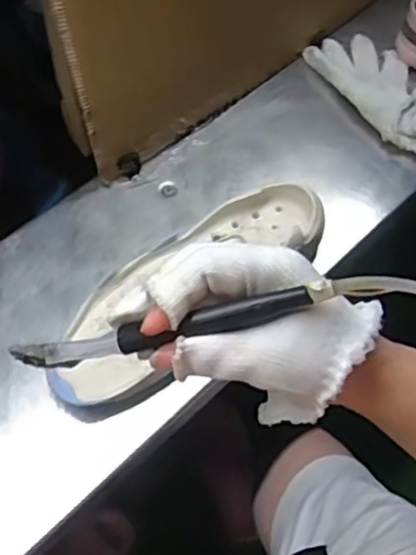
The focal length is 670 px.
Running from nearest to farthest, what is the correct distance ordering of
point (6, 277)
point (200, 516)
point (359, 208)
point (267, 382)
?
point (267, 382)
point (6, 277)
point (359, 208)
point (200, 516)

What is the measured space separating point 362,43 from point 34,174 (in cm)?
42.1

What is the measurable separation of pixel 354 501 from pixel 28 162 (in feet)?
1.601

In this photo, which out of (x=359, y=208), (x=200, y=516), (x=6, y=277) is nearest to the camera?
(x=6, y=277)

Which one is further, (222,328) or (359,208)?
(359,208)

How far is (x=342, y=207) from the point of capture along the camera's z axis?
717mm

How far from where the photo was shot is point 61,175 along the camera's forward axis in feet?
2.406

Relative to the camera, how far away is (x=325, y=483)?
2.297 feet

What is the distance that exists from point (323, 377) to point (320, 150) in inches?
17.76

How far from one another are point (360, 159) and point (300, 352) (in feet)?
1.456

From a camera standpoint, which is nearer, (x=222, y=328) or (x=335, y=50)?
(x=222, y=328)

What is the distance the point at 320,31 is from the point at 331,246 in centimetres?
29.1

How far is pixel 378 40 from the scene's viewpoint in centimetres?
79.7

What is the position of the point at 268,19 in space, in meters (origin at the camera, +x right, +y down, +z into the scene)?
(0.072, -0.307, 0.769)

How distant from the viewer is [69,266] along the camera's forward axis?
0.647 metres

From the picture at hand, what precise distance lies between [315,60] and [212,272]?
517 millimetres

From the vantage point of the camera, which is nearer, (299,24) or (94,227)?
(94,227)

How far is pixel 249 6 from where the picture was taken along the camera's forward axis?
75.8cm

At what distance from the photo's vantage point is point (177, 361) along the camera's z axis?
1.095ft

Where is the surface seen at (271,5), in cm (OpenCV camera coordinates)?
(7.5, -32.1, 75.9)

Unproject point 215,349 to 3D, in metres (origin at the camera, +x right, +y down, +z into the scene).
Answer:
(0.004, 0.035, 0.337)

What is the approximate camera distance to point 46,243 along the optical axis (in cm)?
65.6

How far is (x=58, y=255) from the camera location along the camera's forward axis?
0.650 meters
